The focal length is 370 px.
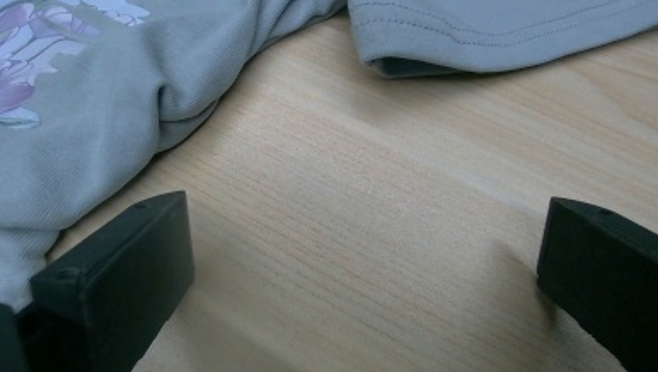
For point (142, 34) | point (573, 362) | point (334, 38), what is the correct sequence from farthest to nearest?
point (334, 38)
point (142, 34)
point (573, 362)

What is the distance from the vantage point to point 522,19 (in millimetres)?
139

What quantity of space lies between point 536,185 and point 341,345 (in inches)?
2.91

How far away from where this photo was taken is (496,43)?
0.131 meters

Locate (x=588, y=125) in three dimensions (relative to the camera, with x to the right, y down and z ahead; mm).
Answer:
(87, -20, 122)

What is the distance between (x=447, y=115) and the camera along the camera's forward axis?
12.2cm

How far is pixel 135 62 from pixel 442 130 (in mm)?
94

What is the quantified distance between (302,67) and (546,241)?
0.094 m

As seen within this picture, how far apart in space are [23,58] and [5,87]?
0.018 meters

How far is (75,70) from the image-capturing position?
0.363ft

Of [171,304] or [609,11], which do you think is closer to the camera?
[171,304]

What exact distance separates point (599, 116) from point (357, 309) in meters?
0.104

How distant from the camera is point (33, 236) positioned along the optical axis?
93 millimetres

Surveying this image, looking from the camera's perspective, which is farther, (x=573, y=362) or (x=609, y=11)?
(x=609, y=11)

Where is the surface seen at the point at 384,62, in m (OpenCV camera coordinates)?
(0.019, -0.041, 0.123)

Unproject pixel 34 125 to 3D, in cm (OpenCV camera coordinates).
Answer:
(-8.3, -1.7, 10.4)

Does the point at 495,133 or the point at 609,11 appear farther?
the point at 609,11

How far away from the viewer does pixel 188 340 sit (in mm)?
90

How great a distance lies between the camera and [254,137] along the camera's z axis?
0.118 metres

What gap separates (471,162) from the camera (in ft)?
0.374

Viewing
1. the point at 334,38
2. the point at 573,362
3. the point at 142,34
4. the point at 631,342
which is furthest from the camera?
the point at 334,38

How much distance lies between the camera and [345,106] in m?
0.124
